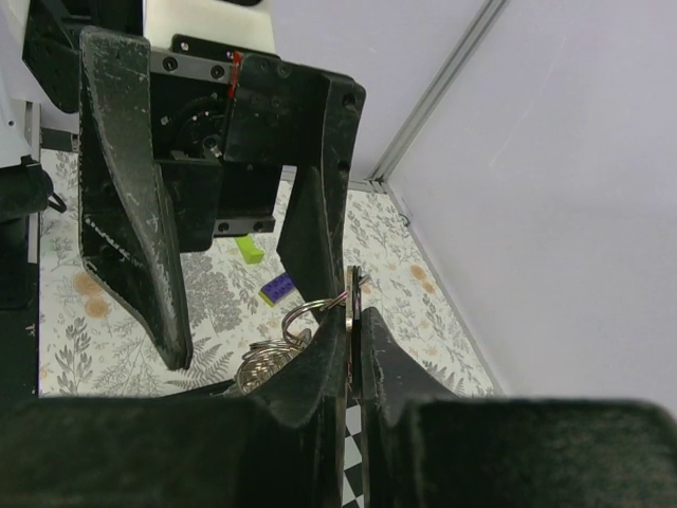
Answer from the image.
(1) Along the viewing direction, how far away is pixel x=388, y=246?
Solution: roughly 38.3 inches
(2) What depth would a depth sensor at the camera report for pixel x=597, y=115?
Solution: roughly 28.5 inches
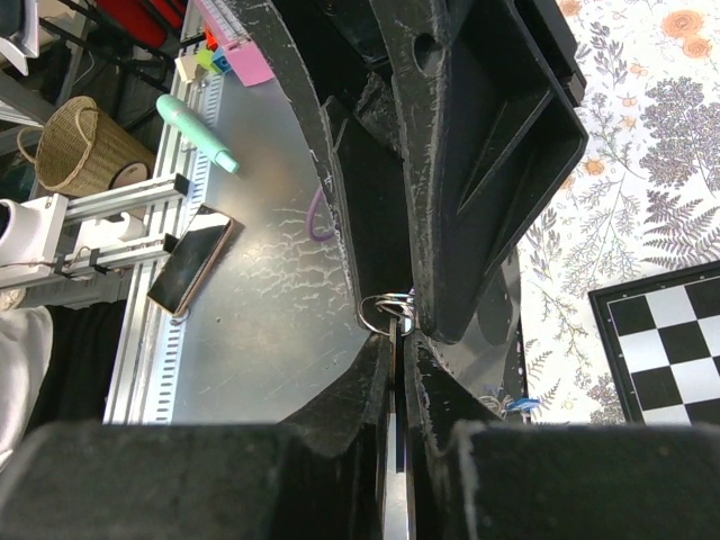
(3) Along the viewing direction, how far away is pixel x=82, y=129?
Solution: roughly 73.4 inches
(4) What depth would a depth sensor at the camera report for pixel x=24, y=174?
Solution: roughly 91.8 inches
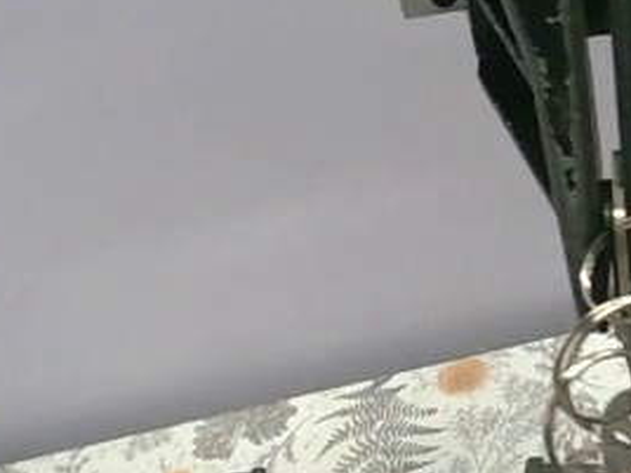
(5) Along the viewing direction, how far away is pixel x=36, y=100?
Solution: roughly 28.3 inches
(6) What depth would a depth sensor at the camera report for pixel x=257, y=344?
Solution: roughly 32.2 inches
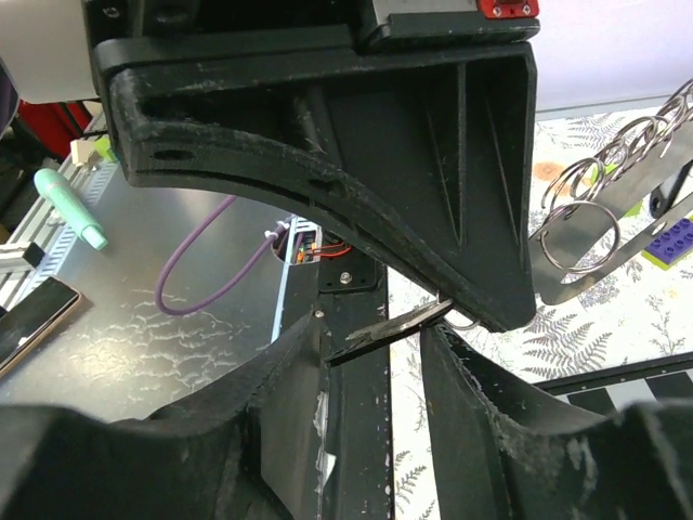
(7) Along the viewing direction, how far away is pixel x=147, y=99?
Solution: roughly 3.3 inches
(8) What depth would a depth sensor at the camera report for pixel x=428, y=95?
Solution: roughly 4.7 inches
